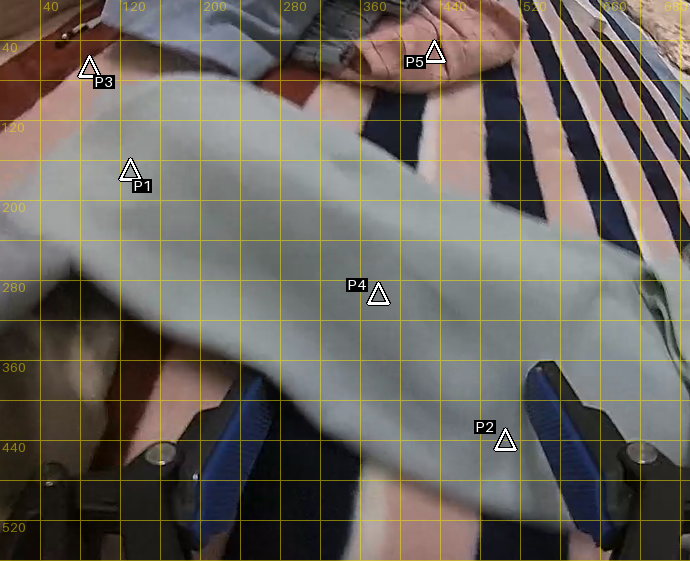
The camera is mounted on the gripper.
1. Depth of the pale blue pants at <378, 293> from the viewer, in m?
roughly 0.116 m
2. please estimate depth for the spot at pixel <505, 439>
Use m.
roughly 0.117 m
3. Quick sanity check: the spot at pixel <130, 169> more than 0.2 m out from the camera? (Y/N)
N
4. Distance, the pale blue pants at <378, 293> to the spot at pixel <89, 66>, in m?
roughly 0.236 m
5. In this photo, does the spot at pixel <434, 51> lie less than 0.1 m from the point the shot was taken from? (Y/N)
N
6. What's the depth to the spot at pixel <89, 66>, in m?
roughly 0.208 m
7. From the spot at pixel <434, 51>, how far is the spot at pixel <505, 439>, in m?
roughly 0.229 m
